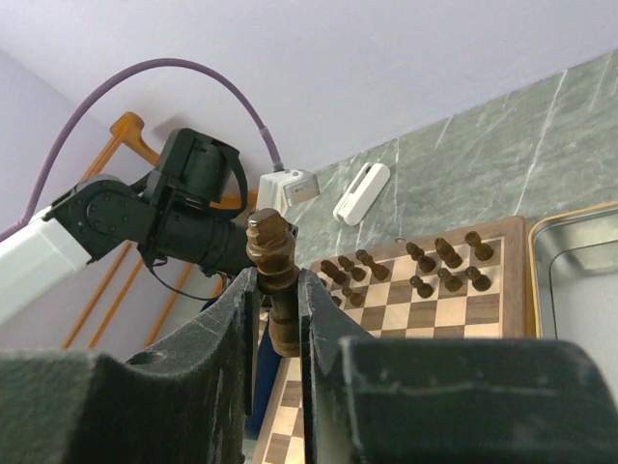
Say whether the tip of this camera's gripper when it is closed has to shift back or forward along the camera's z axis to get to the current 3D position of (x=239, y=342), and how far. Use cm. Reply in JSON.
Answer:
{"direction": "back", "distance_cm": 5.3}

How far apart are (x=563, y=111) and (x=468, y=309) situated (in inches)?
10.73

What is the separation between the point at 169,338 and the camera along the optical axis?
8.9cm

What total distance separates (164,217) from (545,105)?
1.515 feet

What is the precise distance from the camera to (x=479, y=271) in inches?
15.17

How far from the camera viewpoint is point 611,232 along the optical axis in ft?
1.156

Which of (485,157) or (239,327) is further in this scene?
(485,157)

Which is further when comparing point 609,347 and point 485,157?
point 485,157

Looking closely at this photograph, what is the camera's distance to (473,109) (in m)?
0.598

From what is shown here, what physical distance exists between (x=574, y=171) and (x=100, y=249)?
0.468 metres

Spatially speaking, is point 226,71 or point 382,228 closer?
point 382,228

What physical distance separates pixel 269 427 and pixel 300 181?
280 mm

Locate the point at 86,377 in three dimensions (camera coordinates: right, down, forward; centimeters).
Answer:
(-1.8, 1.2, 3.3)

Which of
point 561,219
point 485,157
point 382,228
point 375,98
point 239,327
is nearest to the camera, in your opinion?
point 239,327

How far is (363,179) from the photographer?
0.635 metres

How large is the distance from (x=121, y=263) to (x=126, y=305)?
8.5 centimetres

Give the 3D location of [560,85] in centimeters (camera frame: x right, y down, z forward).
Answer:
(30.6, -17.8, 51.3)

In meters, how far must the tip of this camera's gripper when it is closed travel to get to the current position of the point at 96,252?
0.280

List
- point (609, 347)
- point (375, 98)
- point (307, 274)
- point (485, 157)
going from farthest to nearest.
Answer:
1. point (375, 98)
2. point (485, 157)
3. point (609, 347)
4. point (307, 274)

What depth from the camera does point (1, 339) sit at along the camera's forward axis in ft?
2.203

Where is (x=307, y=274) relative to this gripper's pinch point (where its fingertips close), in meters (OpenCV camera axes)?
(0.009, -0.004, -0.007)

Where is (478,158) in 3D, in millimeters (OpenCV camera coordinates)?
(215, -94, 536)

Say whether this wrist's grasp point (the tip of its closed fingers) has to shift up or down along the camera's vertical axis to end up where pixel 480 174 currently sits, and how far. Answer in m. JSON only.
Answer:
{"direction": "up", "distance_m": 0.088}

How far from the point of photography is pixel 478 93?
58.7 centimetres

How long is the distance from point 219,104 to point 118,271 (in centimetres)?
38.5

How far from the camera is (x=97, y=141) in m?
0.868

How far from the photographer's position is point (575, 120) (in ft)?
1.537
